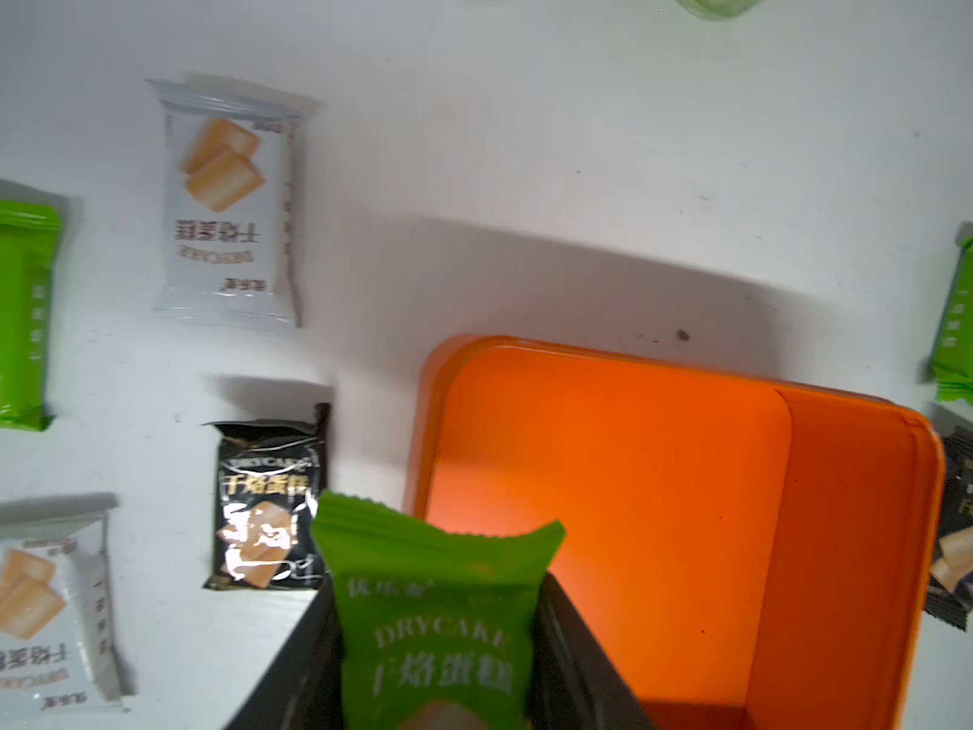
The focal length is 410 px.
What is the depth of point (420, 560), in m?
0.074
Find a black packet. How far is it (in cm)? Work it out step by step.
Location: (271, 454)
Opposite edges: (263, 587), (270, 419)
Size in the image = √((270 - 263)² + (587 - 419)²) = 168 px
Actual size ≈ 6.4 cm
Distance from the camera = focal length × actual size / size in the image = 410 × 6.4 / 168 = 15.6 cm
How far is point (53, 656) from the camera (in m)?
0.158
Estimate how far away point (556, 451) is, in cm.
18.7
